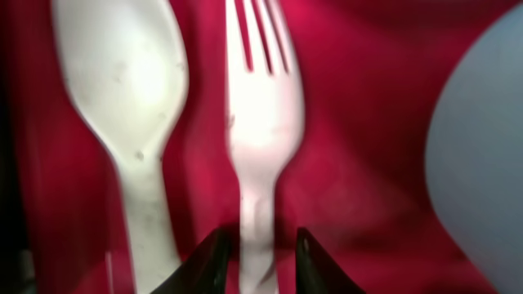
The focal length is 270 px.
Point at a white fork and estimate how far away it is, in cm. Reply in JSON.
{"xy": [263, 122], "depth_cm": 8.6}
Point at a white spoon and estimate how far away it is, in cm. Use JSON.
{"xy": [123, 82], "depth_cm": 7.7}
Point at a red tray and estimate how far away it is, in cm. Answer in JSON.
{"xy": [359, 98], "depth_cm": 9.0}
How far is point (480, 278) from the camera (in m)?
0.111
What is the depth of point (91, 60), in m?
0.075
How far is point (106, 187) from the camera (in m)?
0.090
